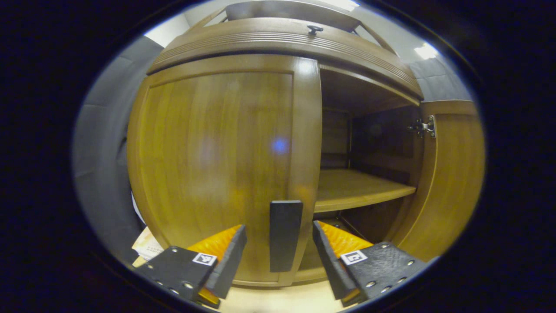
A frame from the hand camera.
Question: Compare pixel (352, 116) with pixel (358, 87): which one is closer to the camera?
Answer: pixel (358, 87)

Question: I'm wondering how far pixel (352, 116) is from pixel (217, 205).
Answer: 23.4 in

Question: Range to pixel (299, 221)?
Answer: 5.6 in

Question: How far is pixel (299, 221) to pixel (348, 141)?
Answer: 20.0 in

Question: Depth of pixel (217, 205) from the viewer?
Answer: 6.0 in

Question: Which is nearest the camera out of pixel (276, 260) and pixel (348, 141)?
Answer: pixel (276, 260)

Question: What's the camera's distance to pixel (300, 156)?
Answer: 5.9 in

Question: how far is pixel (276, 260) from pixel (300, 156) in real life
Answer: 6.7 in

